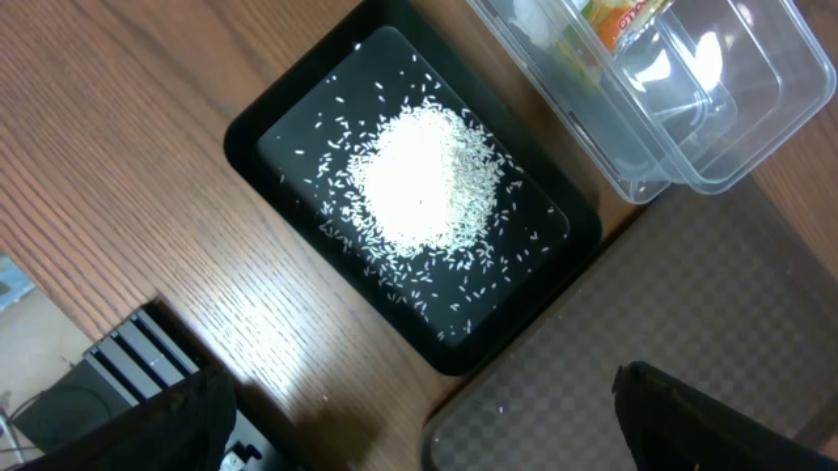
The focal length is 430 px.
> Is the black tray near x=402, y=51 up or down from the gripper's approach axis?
up
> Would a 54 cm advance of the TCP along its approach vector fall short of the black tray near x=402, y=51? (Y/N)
N
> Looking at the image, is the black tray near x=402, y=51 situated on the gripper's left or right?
left
